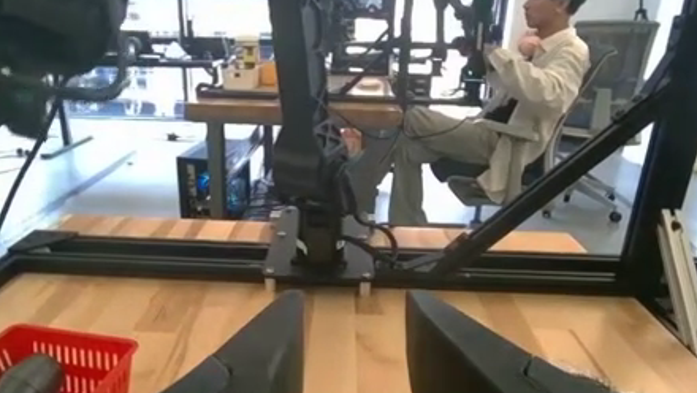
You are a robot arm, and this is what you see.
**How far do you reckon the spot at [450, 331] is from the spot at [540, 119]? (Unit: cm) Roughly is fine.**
203

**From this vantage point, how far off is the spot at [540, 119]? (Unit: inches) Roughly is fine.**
78

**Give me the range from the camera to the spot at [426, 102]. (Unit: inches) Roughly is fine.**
81

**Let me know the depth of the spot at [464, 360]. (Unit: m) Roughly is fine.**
0.07

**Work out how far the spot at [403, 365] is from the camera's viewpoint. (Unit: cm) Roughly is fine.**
46

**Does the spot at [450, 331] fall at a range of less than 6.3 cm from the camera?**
no

